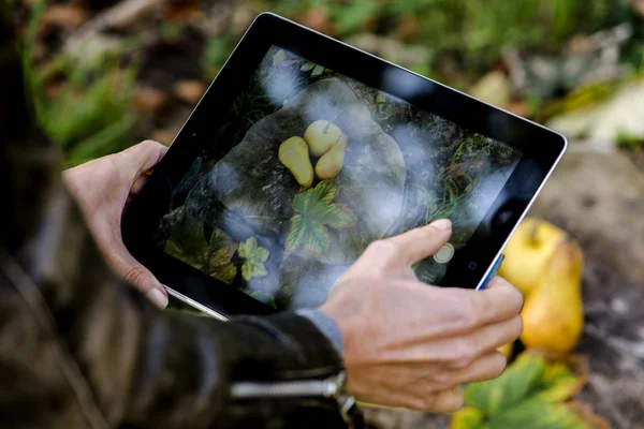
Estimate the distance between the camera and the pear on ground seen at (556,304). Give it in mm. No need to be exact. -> 820
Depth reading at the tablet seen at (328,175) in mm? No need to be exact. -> 605
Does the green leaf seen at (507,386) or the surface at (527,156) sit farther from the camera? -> green leaf seen at (507,386)
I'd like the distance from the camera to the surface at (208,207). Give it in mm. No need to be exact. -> 619
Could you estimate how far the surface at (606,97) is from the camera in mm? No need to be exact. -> 991
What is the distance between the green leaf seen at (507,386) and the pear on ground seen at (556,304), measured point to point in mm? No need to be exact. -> 81
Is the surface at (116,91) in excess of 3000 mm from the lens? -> No
